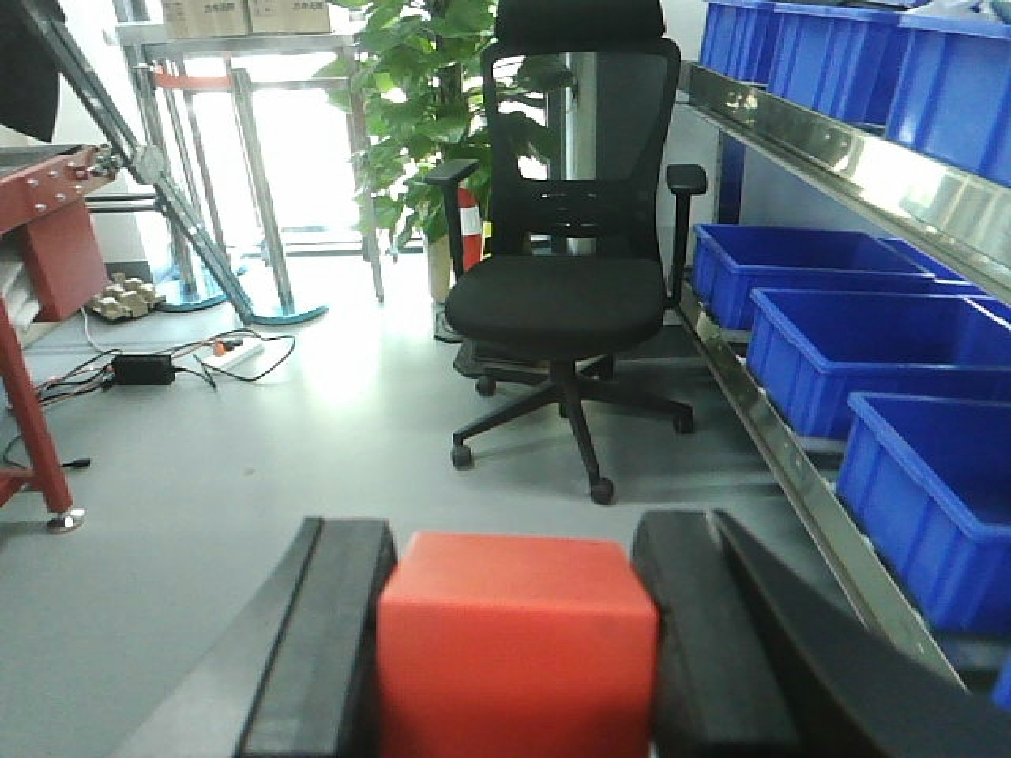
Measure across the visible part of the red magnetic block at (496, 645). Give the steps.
True size ≈ 3.0 cm
Edges: (378, 645), (656, 645)
Size in the image = 656 - 378 = 278 px
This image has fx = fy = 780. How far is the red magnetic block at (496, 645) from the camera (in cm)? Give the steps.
Distance = focal length * true size / size in the image = 780 * 3.0 / 278 = 8.4 cm
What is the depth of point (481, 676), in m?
0.086
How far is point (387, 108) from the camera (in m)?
2.526
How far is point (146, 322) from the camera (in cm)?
282.4
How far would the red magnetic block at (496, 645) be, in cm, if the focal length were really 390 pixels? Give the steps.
Distance = focal length * true size / size in the image = 390 * 3.0 / 278 = 4.2 cm
